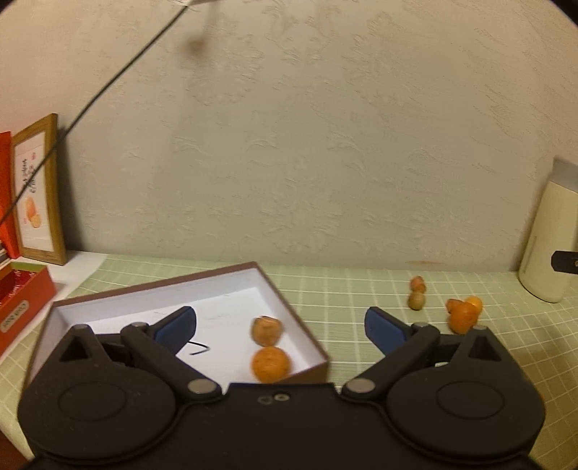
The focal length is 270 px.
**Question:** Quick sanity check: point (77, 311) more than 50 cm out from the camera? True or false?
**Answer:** False

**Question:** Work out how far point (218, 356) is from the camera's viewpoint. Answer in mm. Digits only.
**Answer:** 286

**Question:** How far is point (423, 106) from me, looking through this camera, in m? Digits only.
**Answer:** 0.355

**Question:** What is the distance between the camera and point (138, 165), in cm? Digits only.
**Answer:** 45.0

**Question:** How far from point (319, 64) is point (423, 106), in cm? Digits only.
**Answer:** 18.3

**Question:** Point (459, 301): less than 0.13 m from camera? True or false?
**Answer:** False

